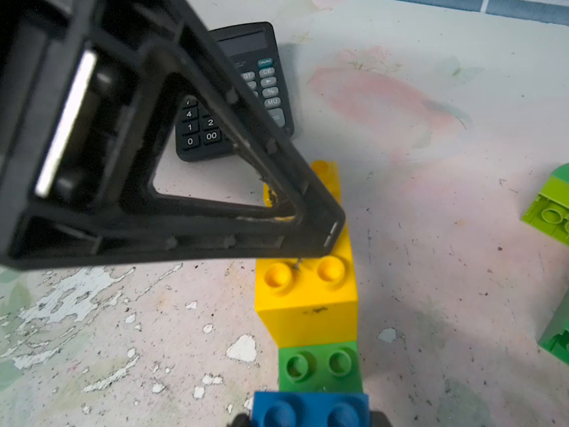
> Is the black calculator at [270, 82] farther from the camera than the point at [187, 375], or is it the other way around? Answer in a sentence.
The black calculator at [270, 82] is the farther one.
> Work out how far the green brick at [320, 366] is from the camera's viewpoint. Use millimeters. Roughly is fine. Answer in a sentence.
It's about 114 millimetres away.
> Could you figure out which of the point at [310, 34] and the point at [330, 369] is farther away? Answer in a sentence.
It would be the point at [310, 34].
